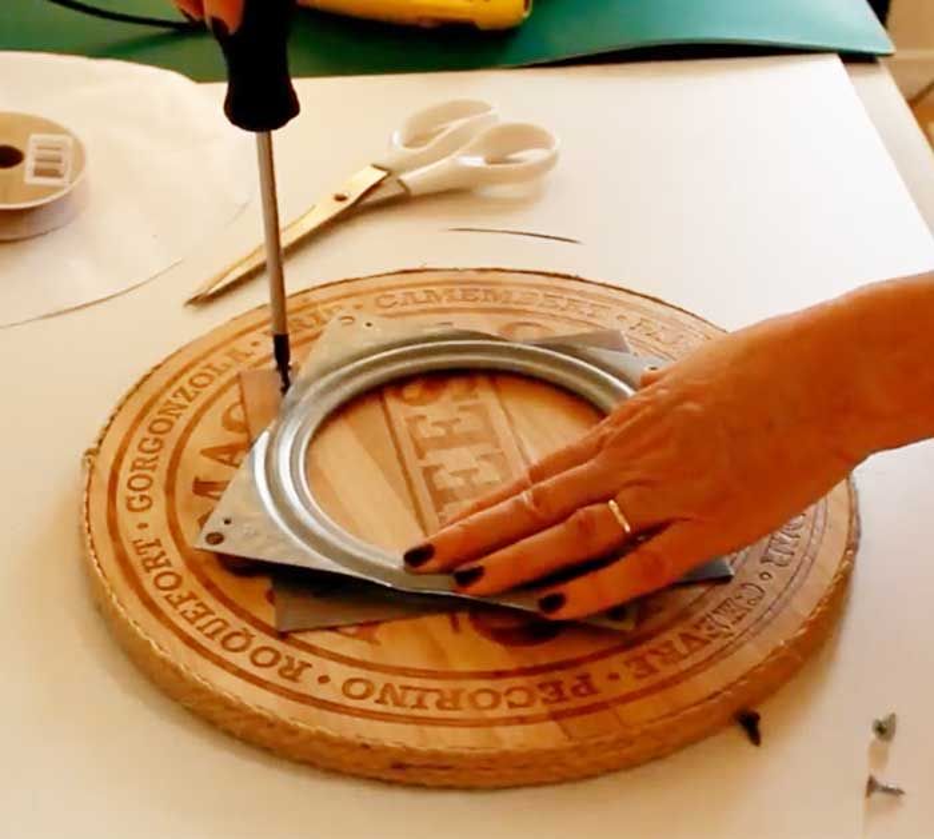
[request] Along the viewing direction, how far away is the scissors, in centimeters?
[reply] 97.4 centimeters
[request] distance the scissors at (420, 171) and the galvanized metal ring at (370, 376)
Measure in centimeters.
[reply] 16.8 centimeters
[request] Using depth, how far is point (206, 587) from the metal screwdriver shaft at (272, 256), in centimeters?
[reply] 13.2 centimeters
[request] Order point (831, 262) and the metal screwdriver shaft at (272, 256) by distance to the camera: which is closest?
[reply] the metal screwdriver shaft at (272, 256)
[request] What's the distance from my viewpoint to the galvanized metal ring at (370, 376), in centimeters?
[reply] 83.3 centimeters
